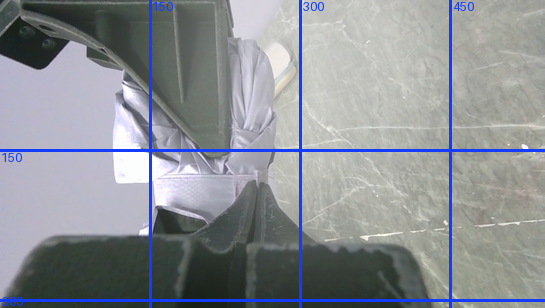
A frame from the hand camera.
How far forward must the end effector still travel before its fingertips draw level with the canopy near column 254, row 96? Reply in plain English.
Something like 1.7 inches.
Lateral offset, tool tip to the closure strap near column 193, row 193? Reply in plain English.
Something like 1.4 inches to the left.
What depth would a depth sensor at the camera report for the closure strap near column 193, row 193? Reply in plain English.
I'd say 5.7 inches.
